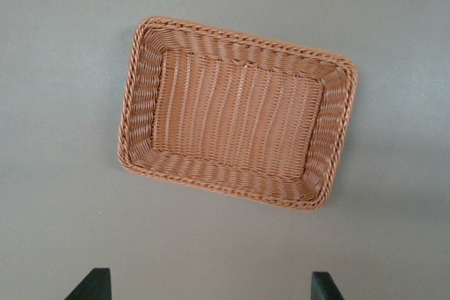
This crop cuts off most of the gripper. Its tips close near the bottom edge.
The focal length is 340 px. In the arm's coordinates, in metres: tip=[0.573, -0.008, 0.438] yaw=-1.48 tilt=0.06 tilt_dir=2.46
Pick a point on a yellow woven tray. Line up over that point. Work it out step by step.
Yellow woven tray: at (233, 113)
Going straight down, the gripper lands at: (238, 164)
Error right in the image ≈ -0.006 m
Error up in the image ≈ 0.089 m
Image right, in the arm's axes = (cos(yaw), sin(yaw)) = (cos(-1.48), sin(-1.48)) = (0.091, -0.996)
Image up, in the arm's axes = (-sin(yaw), cos(yaw)) = (0.996, 0.091)
Move = error right × image right + error up × image up = -0.006 × (0.091, -0.996) + 0.089 × (0.996, 0.091) = (0.088, 0.014) m
New position = tip + move = (0.573, -0.008) + (0.088, 0.014) = (0.661, 0.006) m
Length of the move = √(0.088² + 0.014²) = 0.089 m
Lined up before the move (within 0.02 m)? 0.089 ≥ 0.02, so no
